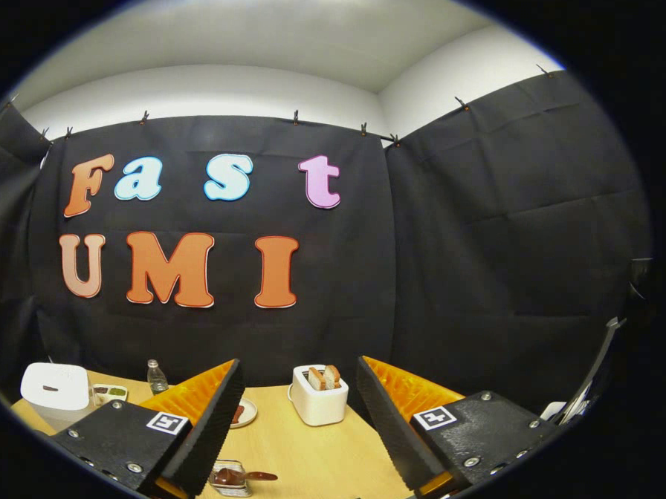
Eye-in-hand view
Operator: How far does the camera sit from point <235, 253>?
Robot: roughly 83.3 cm
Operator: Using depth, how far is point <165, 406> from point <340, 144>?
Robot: roughly 127.4 cm
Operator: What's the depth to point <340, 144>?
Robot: roughly 112.2 cm
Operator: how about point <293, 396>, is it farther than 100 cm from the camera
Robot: nope
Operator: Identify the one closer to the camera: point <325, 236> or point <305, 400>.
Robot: point <305, 400>
